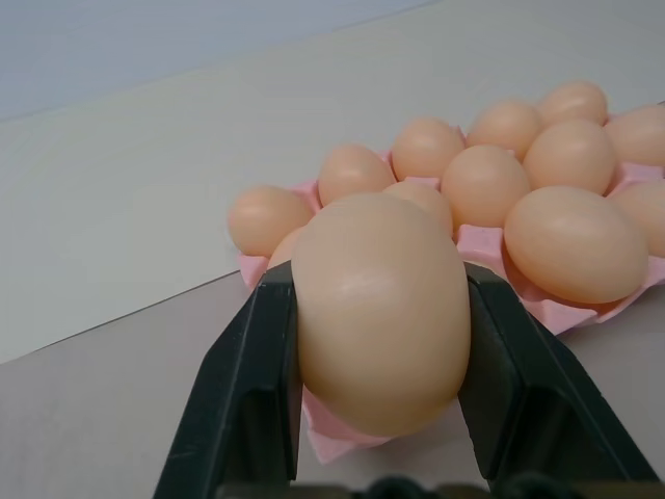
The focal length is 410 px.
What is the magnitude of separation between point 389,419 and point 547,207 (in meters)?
0.111

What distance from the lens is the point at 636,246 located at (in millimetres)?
139

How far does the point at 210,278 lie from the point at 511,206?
154 mm

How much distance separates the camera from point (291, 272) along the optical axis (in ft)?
0.277

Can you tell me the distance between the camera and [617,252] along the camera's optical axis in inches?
5.45

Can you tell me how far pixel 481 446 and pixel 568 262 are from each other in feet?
0.319

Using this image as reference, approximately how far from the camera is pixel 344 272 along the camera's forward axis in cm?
7.5

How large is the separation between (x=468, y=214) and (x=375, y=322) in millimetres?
121

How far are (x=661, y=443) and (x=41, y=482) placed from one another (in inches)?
8.60

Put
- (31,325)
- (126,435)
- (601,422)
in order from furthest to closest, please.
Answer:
1. (31,325)
2. (126,435)
3. (601,422)

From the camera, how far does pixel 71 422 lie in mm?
166

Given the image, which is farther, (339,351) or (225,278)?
(225,278)

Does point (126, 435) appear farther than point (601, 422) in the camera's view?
Yes

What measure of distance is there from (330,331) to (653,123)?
217 mm

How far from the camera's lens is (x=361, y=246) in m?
0.078

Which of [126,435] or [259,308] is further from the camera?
[126,435]

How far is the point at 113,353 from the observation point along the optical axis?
19.2cm

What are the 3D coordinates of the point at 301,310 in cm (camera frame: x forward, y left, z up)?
(7.6, 0.6, -1.1)

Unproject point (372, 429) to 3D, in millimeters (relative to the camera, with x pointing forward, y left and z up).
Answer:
(79, -8, -35)

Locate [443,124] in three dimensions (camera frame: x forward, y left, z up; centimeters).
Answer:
(21.9, -5.9, 6.8)

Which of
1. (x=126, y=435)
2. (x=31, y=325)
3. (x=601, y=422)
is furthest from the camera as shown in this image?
(x=31, y=325)

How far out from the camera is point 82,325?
207 millimetres

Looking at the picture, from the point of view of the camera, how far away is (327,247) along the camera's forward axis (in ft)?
0.263
